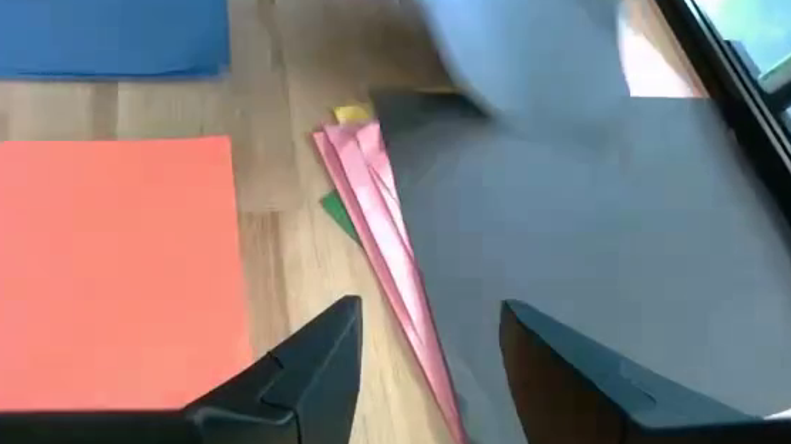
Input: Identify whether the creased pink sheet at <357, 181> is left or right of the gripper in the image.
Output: left
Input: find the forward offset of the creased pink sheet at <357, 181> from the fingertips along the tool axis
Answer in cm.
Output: Something like 15.4 cm.
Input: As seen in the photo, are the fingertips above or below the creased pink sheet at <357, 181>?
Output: The fingertips appear below the creased pink sheet at <357, 181> in the photo.
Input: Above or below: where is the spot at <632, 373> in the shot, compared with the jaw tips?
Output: In the shot, the spot at <632, 373> is below the jaw tips.
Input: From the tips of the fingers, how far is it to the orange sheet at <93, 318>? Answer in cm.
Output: About 16.0 cm straight-line.
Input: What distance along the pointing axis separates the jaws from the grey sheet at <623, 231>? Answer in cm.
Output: About 18.4 cm.
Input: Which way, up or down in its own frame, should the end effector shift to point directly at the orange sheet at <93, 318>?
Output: It's down.
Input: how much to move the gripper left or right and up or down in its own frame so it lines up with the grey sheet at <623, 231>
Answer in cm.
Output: It's 14.0 cm right and 4.4 cm down in the gripper's frame.
